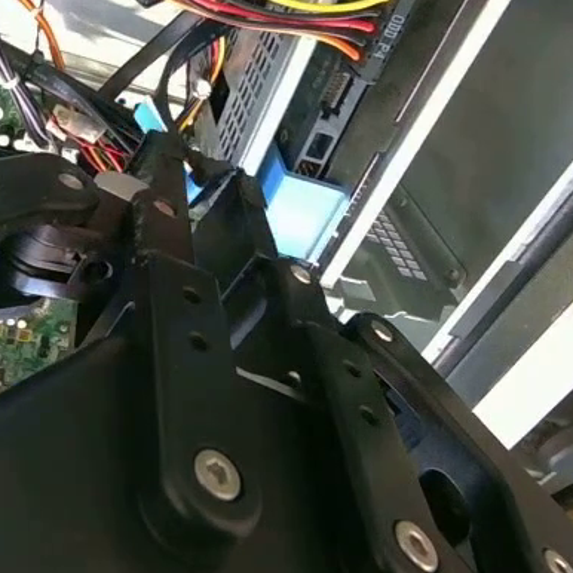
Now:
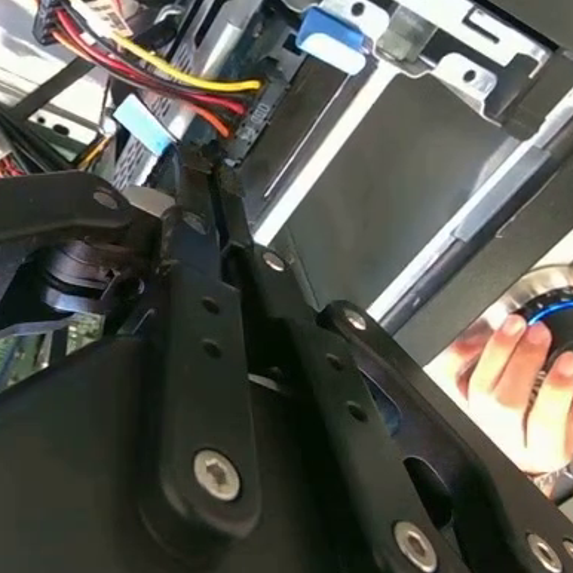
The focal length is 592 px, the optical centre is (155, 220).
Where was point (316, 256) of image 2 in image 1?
[433, 193]
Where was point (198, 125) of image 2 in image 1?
[316, 60]
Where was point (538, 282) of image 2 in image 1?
out of view
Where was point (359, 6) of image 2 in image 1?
out of view
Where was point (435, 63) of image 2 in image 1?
out of view
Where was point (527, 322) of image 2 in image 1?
out of view
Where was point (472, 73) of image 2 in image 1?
out of view
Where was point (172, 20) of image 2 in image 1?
out of view
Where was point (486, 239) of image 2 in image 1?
out of view
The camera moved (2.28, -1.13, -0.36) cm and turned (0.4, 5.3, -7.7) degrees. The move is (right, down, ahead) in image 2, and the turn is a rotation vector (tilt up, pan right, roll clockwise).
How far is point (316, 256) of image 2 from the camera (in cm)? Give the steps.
In image 1: (433, 193)
Lens distortion: small
With the camera's turn undone = (433, 193) rotated by (-0.4, -5.3, 7.7) degrees = (370, 231)
Parallax in x = 370 - 316 = 54 px
Pixels from centre = 370 - 155 = 215 px
Depth = (focal length × move right - pixels from centre × move ahead) / parallax = (592 × 2.28 - 215 × (-0.36)) / 54 = (1349.76 - (-77.4)) / 54 = 1427.16 / 54 = 26.4 cm
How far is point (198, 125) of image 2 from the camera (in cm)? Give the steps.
In image 1: (316, 60)
Lens distortion: small
With the camera's turn undone = (316, 60) rotated by (-0.4, -5.3, 7.7) degrees = (277, 87)
Parallax in x = 277 - 198 = 79 px
Pixels from centre = 277 - 155 = 122 px
Depth = (focal length × move right - pixels from centre × move ahead) / parallax = (592 × 2.28 - 122 × (-0.36)) / 79 = (1349.76 - (-43.92)) / 79 = 1393.68 / 79 = 17.6 cm
